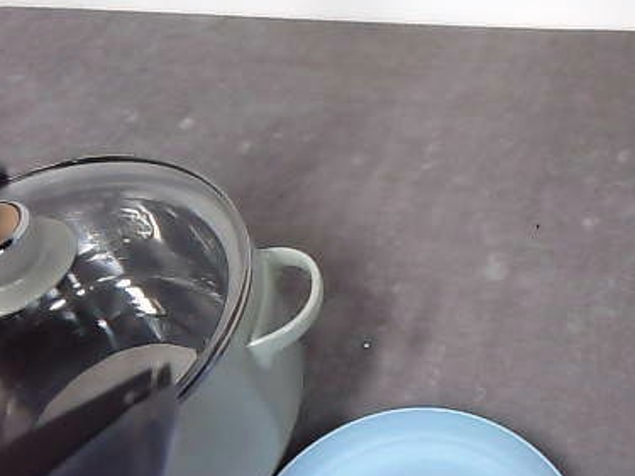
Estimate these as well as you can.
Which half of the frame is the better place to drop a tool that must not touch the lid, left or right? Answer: Right
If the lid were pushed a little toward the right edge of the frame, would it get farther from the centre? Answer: No
